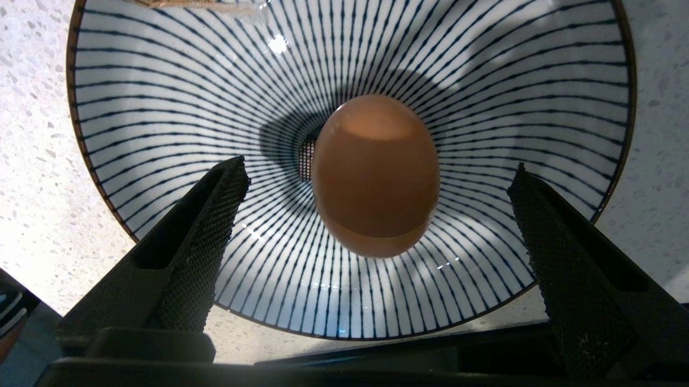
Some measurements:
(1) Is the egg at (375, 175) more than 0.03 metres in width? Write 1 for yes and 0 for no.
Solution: 1
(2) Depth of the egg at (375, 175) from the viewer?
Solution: 103 millimetres
